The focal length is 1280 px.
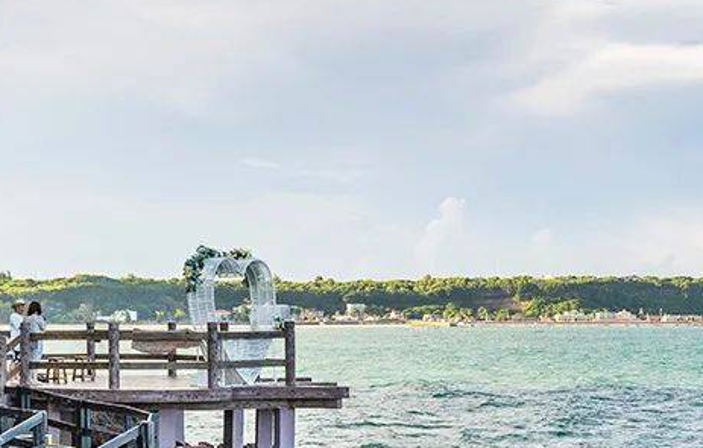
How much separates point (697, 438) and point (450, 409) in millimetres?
19303

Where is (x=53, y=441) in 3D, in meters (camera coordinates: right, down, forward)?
(-4.63, 3.38, 19.70)

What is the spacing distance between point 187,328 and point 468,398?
4839 centimetres

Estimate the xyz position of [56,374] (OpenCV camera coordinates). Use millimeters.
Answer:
(-7185, 3670, 31031)

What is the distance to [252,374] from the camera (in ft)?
80.9

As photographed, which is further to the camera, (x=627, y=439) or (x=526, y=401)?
(x=526, y=401)

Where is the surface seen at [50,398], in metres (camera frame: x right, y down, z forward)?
(-4.08, 2.37, 17.25)

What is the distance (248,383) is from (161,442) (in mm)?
2080

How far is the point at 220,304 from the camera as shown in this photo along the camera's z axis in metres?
31.8

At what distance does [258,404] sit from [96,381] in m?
5.23

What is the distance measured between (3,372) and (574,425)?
36.5 m

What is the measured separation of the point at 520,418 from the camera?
57941 mm

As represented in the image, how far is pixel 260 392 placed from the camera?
2302 centimetres

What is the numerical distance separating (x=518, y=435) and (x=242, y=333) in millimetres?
28988

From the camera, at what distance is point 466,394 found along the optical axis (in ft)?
251

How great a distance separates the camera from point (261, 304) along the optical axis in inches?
1131

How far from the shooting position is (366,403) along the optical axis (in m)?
70.9

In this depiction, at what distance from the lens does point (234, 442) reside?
2542 centimetres

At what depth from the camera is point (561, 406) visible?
64.7m
